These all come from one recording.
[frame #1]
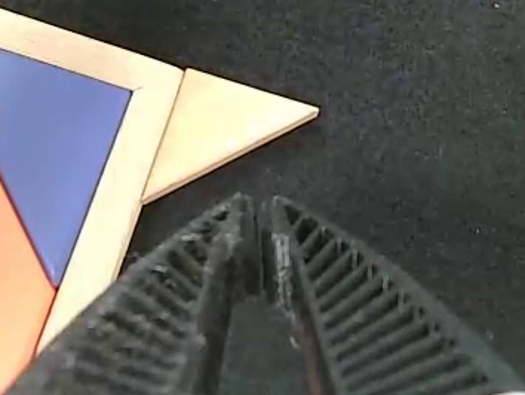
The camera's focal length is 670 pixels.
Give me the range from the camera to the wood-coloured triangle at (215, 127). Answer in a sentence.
The wood-coloured triangle at (215, 127) appears at a camera distance of 6.6 inches.
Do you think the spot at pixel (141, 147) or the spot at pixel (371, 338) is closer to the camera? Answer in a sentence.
Of the spot at pixel (141, 147) and the spot at pixel (371, 338), nearest the camera position is the spot at pixel (371, 338).
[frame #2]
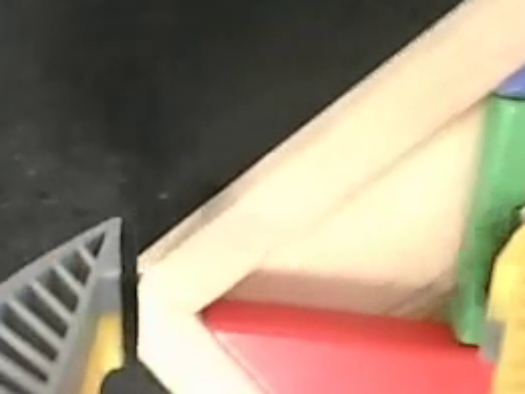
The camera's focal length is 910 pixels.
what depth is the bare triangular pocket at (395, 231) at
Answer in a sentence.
The bare triangular pocket at (395, 231) appears at a camera distance of 5.0 inches.
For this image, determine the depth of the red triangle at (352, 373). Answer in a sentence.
The scene depth at the red triangle at (352, 373) is 5.2 inches.
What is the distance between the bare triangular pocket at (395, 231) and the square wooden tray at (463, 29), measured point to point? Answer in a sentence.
The vector from the bare triangular pocket at (395, 231) to the square wooden tray at (463, 29) has a length of 1.2 inches.
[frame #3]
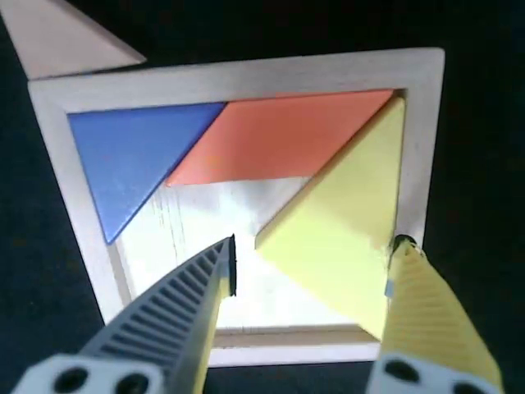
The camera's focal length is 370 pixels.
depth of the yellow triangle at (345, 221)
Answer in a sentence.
The yellow triangle at (345, 221) appears at a camera distance of 5.1 inches.
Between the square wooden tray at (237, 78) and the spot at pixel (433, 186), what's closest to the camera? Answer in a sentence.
The nearer to the camera, of the square wooden tray at (237, 78) and the spot at pixel (433, 186), is the square wooden tray at (237, 78).
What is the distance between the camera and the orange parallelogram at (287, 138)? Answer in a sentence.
The distance from the camera to the orange parallelogram at (287, 138) is 4.6 inches.
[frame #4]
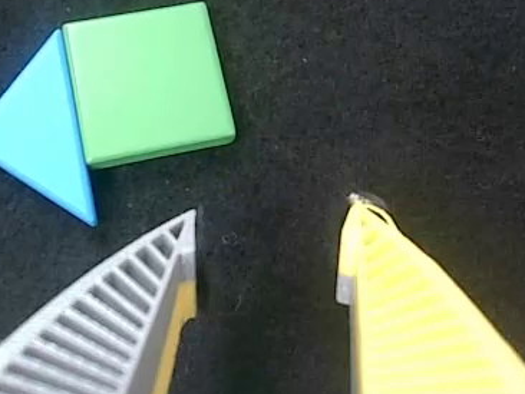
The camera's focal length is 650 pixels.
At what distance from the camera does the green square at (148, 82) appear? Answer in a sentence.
In this image, the depth of the green square at (148, 82) is roughly 5.9 inches.
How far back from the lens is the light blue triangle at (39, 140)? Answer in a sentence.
As far as I can tell, the light blue triangle at (39, 140) is 5.7 inches from the camera.
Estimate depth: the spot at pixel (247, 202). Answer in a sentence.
The spot at pixel (247, 202) is at a depth of 6.3 inches.
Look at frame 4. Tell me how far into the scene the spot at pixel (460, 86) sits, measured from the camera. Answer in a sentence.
The spot at pixel (460, 86) has a depth from the camera of 6.7 inches.
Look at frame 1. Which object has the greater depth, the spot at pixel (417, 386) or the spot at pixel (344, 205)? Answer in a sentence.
When the spot at pixel (417, 386) and the spot at pixel (344, 205) are compared by camera distance, the farther is the spot at pixel (344, 205).
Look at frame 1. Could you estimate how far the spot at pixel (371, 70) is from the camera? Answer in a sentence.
Relative to the camera, the spot at pixel (371, 70) sits at a depth of 7.1 inches.
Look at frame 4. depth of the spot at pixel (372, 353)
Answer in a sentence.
The z-distance from the camera to the spot at pixel (372, 353) is 3.9 inches.
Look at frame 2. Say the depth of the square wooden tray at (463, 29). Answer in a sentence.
The estimated depth of the square wooden tray at (463, 29) from the camera is 4.5 inches.
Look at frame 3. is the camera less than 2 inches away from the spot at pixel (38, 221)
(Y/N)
N
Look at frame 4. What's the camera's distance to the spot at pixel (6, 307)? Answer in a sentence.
As far as I can tell, the spot at pixel (6, 307) is 5.8 inches from the camera.
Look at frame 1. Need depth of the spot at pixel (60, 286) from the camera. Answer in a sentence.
The spot at pixel (60, 286) appears at a camera distance of 6.2 inches.
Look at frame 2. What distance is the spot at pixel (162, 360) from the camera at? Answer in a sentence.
As far as I can tell, the spot at pixel (162, 360) is 5.1 inches from the camera.
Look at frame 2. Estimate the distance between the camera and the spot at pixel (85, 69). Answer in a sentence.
From where the picture was taken, the spot at pixel (85, 69) is about 4.7 inches away.
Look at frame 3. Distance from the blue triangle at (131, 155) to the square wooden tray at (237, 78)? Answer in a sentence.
The estimated distance from the blue triangle at (131, 155) to the square wooden tray at (237, 78) is 1.6 inches.
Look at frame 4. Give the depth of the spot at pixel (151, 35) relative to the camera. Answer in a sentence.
The camera is separated from the spot at pixel (151, 35) by 6.0 inches.
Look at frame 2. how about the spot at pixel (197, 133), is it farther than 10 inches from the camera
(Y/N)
N
